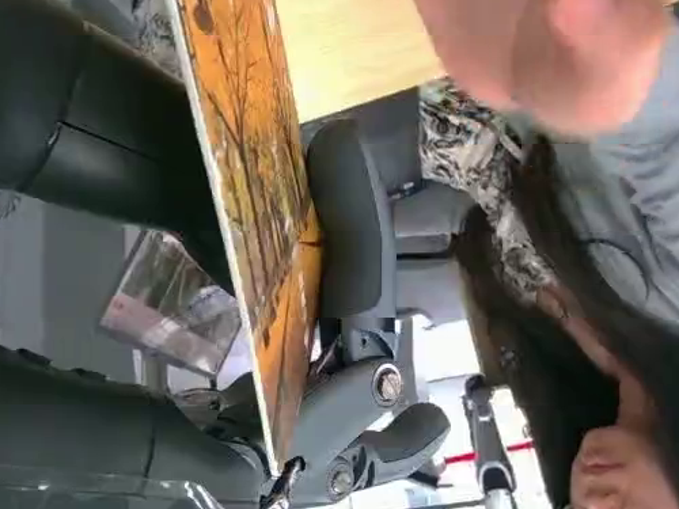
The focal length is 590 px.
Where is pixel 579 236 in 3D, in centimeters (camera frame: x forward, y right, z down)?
(61.2, 24.7, -1.8)

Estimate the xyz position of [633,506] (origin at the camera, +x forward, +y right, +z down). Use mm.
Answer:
(567, 287, 247)

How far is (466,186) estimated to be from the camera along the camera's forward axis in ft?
2.429

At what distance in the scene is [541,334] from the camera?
2.360ft

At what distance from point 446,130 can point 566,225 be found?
0.188 m

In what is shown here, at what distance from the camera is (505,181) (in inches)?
27.00

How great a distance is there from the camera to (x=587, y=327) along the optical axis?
63.6 centimetres

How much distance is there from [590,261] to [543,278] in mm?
65

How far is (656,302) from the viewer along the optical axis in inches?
22.17

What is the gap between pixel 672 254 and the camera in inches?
20.92

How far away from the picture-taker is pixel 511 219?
68.1cm

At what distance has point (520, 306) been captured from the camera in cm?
72.5

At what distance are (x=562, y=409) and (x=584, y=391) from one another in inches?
1.29

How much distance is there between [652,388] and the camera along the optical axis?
588 mm

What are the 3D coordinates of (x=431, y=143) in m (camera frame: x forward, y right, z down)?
(0.738, 0.113, -0.138)
